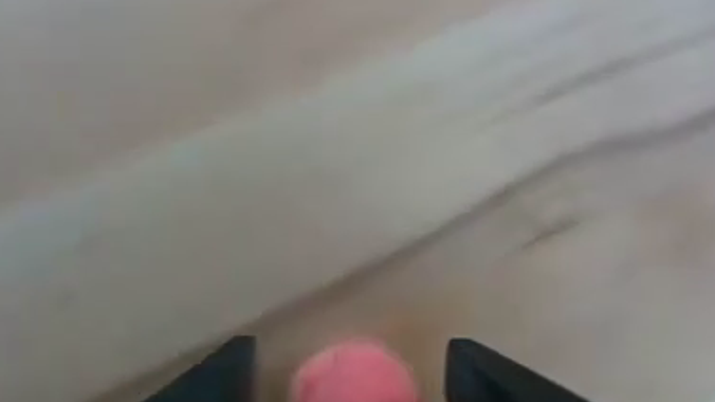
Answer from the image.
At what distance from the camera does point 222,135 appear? 13.9 centimeters
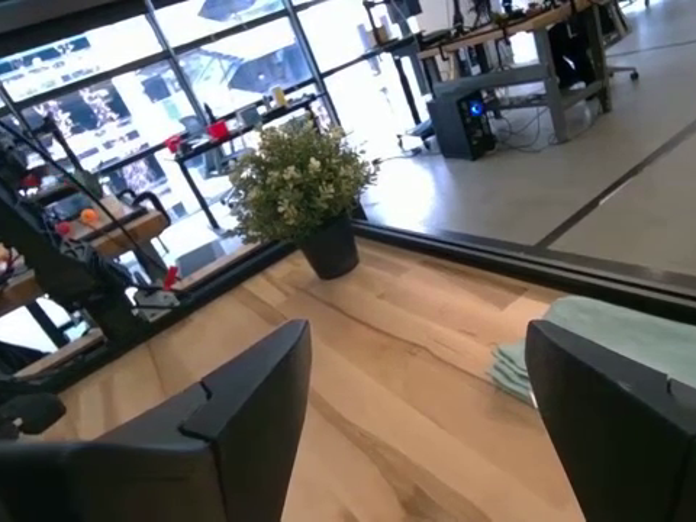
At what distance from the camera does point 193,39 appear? 361.7 centimeters
